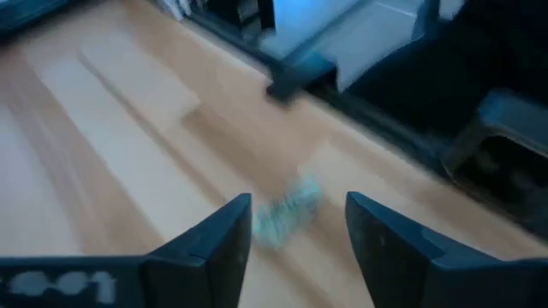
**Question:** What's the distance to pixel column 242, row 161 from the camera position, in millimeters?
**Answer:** 174

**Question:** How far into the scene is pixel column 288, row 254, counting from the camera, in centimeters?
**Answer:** 14.3

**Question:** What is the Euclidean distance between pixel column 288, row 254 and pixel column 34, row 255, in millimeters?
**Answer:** 144

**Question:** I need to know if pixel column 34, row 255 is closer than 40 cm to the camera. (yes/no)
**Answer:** yes

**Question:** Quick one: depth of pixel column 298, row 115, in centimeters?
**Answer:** 18.8

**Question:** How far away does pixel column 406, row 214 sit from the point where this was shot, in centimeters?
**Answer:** 14.7

